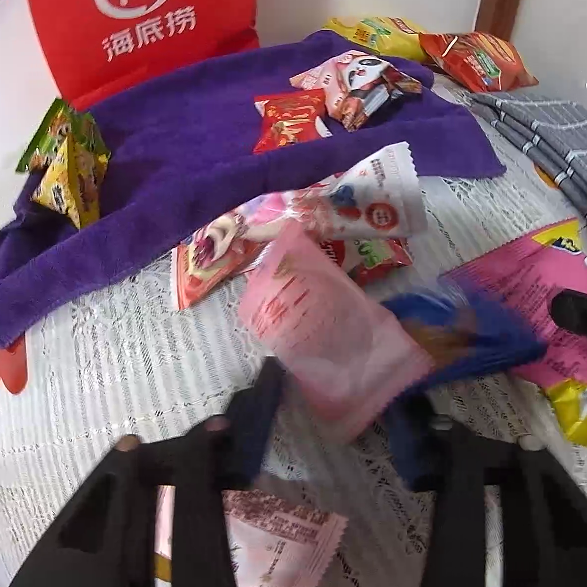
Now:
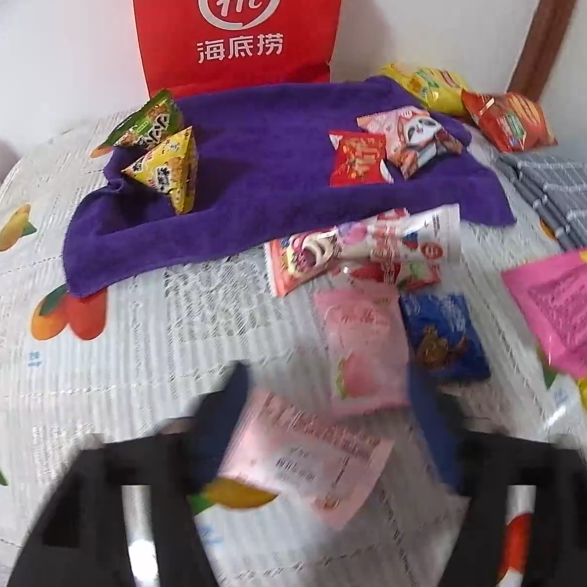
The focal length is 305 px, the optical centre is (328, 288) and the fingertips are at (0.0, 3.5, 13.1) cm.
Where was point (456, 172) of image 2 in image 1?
[416, 116]
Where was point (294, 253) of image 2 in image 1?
[196, 248]
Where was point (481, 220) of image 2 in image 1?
[460, 173]
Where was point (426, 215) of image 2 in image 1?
[363, 162]
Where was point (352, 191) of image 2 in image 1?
[271, 158]
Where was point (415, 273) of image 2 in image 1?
[370, 257]
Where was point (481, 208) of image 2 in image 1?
[457, 157]
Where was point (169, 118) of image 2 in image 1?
[71, 127]
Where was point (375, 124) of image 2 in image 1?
[310, 79]
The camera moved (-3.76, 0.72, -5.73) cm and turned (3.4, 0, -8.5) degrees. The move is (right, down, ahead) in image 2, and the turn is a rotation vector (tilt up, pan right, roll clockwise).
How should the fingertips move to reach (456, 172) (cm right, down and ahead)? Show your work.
Same point in image 1: (416, 116)
Lens distortion: too large to triangulate
Depth by eye ≈ 25.3 cm
Right of the camera ≈ 12.0 cm
Down from the camera ≈ -10.9 cm
From the fingertips = (right, down, depth) - fingertips = (12.0, -10.9, 25.3) - (0.0, 3.5, 13.1) = (12.0, -14.4, 12.2) cm
Between the fingers? no
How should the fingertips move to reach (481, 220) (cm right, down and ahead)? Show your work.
Same point in image 1: (460, 173)
Lens distortion: too large to triangulate
Depth by eye ≈ 24.4 cm
Right of the camera ≈ 13.8 cm
Down from the camera ≈ -6.1 cm
From the fingertips = (right, down, depth) - fingertips = (13.8, -6.1, 24.4) - (0.0, 3.5, 13.1) = (13.8, -9.6, 11.3) cm
Between the fingers? no
